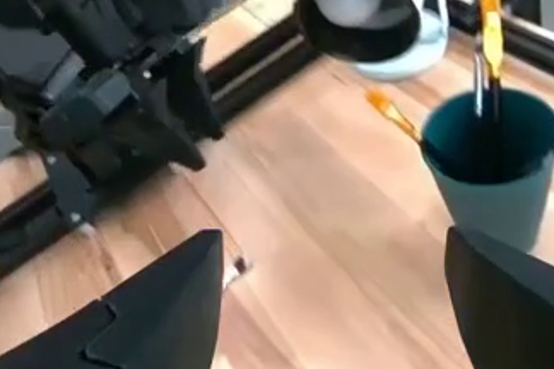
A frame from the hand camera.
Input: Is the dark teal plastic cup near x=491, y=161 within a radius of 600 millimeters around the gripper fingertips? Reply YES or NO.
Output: YES.
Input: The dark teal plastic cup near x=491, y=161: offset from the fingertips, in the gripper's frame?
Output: 125 millimeters to the right, 82 millimeters down and 252 millimeters forward.
